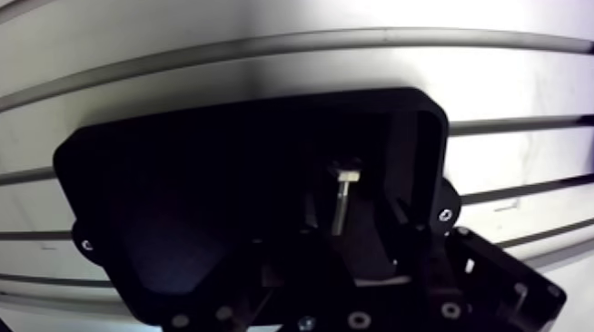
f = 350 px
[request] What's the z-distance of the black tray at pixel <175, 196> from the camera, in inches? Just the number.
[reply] 6.7
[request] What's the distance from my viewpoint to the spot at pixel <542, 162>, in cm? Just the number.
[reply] 18.9
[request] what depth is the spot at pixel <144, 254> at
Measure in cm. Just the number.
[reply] 19.0
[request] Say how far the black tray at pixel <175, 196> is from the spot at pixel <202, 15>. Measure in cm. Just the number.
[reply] 9.0
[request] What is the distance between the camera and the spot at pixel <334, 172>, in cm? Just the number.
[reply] 16.0
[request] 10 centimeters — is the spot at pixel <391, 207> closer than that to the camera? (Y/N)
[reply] N
